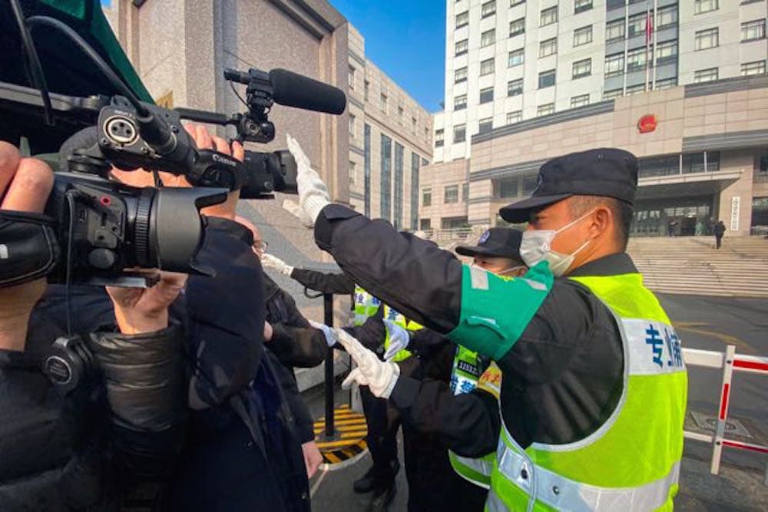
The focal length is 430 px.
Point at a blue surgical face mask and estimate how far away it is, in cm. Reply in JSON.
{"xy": [544, 248], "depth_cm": 88.3}
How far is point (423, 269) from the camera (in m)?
0.63
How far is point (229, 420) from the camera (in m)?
0.67
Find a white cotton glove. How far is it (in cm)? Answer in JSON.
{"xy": [306, 188], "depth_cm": 80.6}
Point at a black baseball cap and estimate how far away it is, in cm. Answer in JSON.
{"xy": [580, 180], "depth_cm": 81.0}
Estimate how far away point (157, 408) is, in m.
0.54
